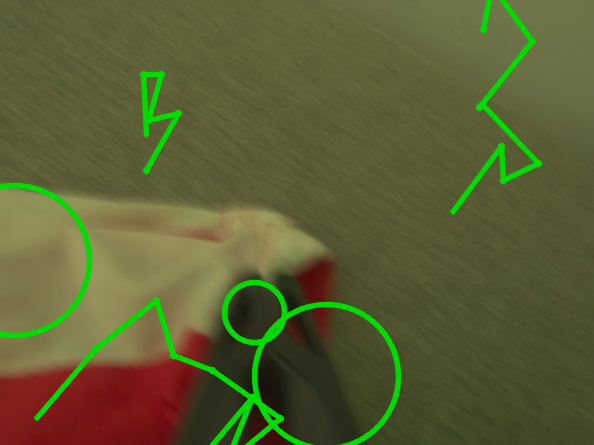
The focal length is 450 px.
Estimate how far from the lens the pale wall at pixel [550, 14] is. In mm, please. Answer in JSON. {"estimate_mm": 244}
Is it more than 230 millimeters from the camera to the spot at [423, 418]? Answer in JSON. {"estimate": false}
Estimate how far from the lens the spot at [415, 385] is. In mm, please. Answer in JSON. {"estimate_mm": 122}
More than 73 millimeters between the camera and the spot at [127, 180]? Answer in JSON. {"estimate": true}
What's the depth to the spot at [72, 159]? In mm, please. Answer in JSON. {"estimate_mm": 130}
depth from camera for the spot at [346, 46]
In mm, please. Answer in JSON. {"estimate_mm": 185}
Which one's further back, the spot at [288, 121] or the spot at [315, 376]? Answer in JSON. {"estimate": "spot at [288, 121]"}
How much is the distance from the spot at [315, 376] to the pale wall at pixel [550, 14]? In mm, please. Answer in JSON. {"estimate_mm": 251}
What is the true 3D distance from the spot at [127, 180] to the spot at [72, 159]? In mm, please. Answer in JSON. {"estimate_mm": 17}
